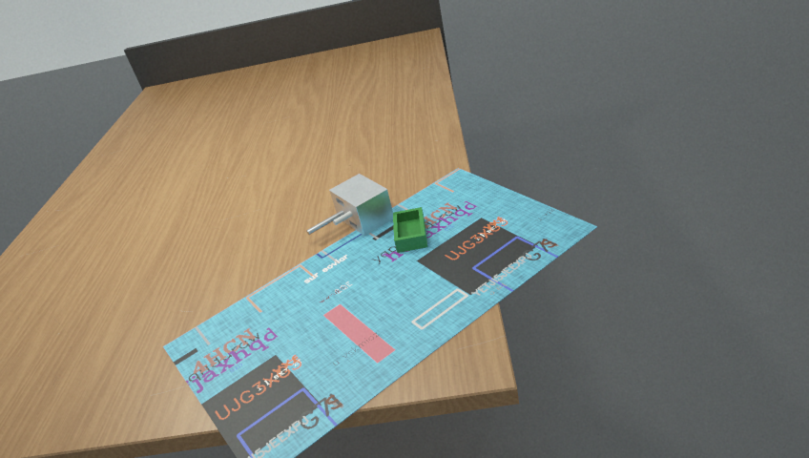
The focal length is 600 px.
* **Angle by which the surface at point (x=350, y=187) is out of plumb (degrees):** 90
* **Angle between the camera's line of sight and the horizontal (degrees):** 35
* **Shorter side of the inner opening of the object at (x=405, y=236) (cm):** 3.4
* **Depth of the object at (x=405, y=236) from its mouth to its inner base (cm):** 1.7
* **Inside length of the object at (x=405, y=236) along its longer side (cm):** 6.4
